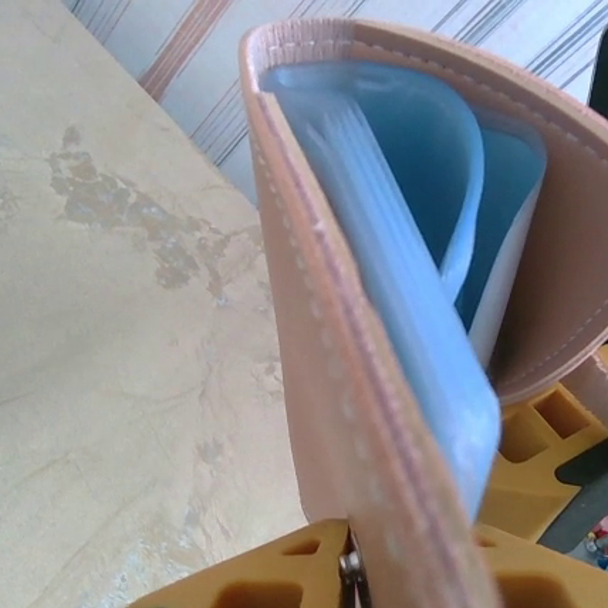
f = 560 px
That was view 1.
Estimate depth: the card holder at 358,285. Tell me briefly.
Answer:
Roughly 6.9 centimetres from the viewpoint.
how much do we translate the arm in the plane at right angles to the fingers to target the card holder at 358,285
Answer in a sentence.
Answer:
Move 0.3 centimetres left and 4.8 centimetres up.
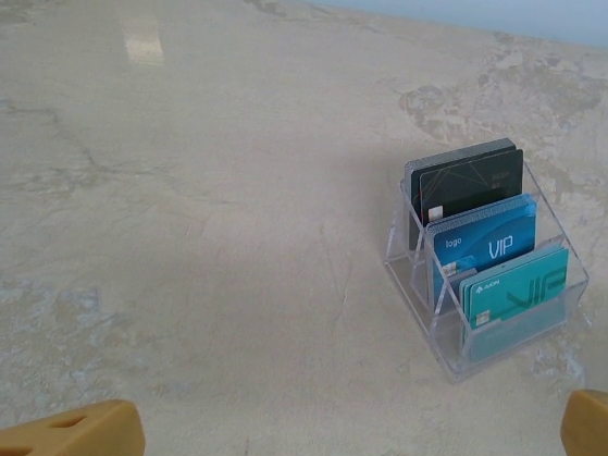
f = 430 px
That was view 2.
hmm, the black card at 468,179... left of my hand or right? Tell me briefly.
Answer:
Going by the photo, right.
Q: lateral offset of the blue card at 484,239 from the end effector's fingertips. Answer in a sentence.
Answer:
It's 8.7 centimetres right.
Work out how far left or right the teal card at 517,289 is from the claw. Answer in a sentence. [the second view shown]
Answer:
It comes to 10.8 centimetres right.
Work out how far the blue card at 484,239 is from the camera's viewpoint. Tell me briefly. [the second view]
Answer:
Around 26.9 centimetres.
